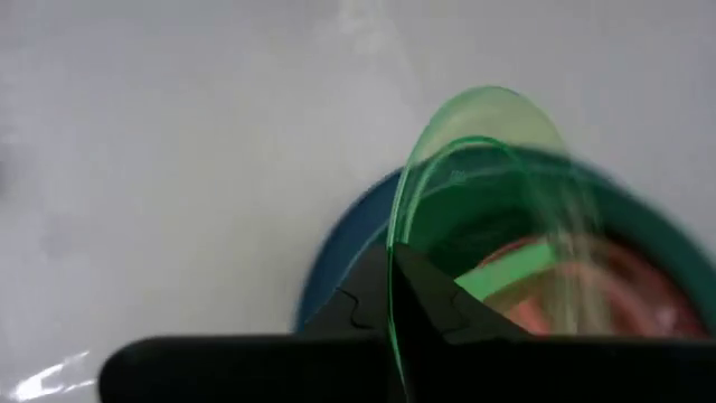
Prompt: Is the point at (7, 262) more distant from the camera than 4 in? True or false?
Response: true

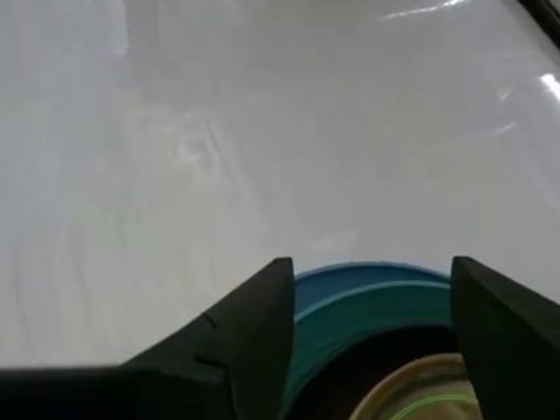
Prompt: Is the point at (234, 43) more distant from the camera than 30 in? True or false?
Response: false

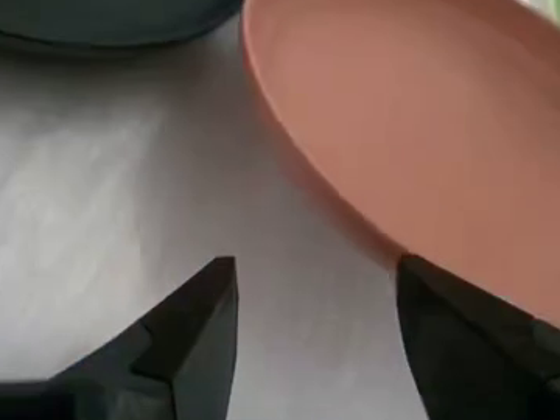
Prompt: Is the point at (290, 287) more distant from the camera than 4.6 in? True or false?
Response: true

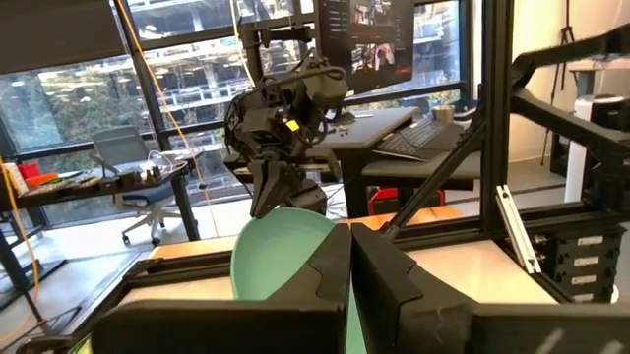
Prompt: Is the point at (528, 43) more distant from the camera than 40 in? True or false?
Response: true

